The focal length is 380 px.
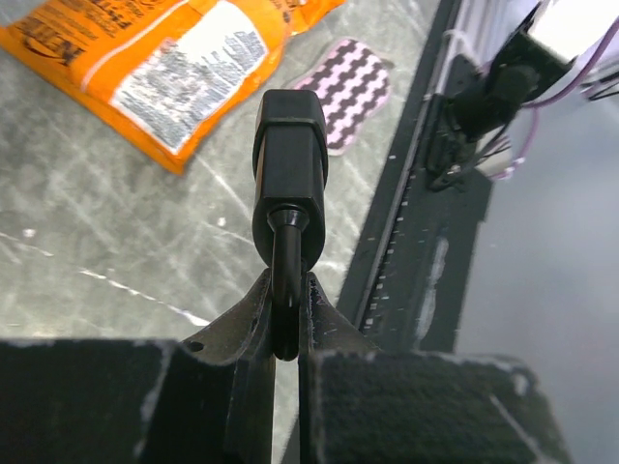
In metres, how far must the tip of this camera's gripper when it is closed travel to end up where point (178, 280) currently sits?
0.195

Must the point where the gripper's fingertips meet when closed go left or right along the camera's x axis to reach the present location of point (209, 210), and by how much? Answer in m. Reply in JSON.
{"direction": "left", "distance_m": 0.082}

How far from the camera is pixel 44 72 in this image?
288mm

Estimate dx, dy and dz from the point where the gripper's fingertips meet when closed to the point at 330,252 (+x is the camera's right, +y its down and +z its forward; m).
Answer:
(0.028, 0.001, 0.233)

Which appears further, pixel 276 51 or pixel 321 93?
pixel 321 93

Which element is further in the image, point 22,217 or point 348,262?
point 348,262

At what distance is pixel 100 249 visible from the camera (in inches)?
11.53

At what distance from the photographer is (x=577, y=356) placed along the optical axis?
1.716 feet

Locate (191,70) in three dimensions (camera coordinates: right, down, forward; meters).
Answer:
(-0.101, -0.141, 0.323)

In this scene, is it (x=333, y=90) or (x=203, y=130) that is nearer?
(x=203, y=130)

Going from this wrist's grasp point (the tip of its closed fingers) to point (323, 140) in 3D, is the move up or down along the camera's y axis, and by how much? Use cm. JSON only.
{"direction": "up", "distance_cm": 5.1}

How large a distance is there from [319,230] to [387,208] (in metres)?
0.315

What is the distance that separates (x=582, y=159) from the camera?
0.627 metres

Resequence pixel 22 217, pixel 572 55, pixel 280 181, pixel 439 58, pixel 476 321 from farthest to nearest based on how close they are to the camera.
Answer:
1. pixel 439 58
2. pixel 476 321
3. pixel 572 55
4. pixel 22 217
5. pixel 280 181

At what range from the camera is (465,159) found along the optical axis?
1.564ft

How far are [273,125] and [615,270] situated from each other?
70.8 cm

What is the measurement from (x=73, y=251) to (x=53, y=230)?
0.021 metres

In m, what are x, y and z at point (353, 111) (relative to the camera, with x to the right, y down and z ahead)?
(0.049, -0.132, 0.407)

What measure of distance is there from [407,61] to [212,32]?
26.8cm

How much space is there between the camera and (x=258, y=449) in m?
0.075

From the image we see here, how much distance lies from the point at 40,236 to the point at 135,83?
5.35 inches

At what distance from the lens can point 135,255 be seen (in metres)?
0.303

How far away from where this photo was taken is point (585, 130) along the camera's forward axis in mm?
650

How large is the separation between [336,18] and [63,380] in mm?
498

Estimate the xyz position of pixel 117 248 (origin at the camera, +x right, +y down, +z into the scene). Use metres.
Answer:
(-0.151, 0.011, 0.299)

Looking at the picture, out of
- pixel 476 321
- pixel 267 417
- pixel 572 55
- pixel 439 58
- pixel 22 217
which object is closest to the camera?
pixel 267 417

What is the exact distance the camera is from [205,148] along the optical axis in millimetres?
346
